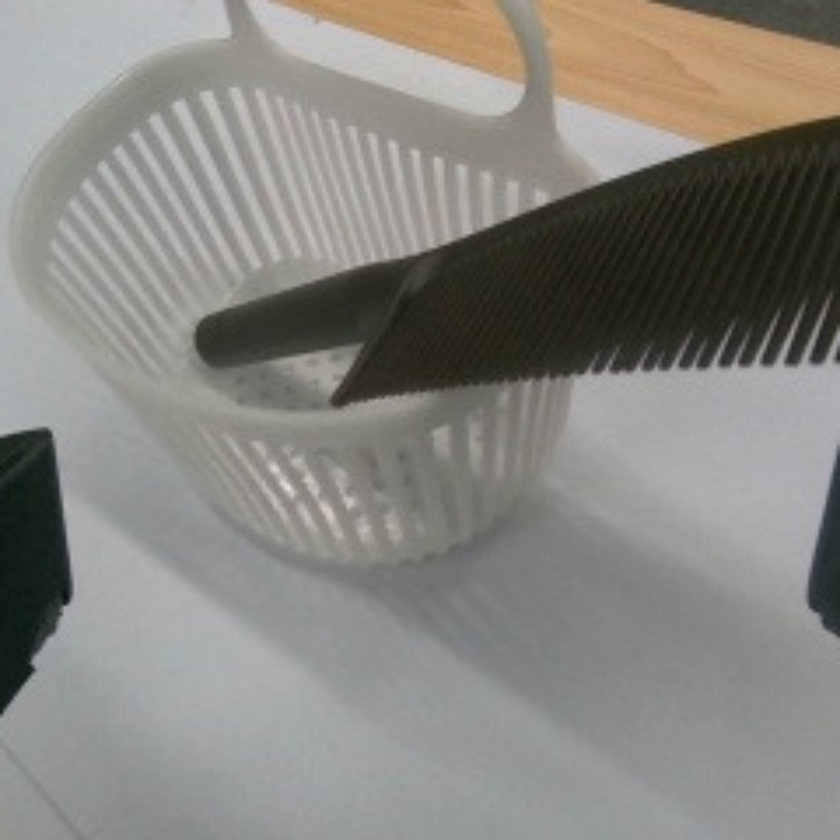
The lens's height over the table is 21 centimeters.
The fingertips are 11 centimeters off the table.
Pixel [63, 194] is 8 centimeters above the table.
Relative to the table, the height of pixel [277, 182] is 5 centimeters.
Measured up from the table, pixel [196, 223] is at 4 centimeters.
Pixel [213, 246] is 3 centimeters above the table.
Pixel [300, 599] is 0 centimeters above the table.
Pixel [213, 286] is 2 centimeters above the table.
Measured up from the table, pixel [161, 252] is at 5 centimeters.
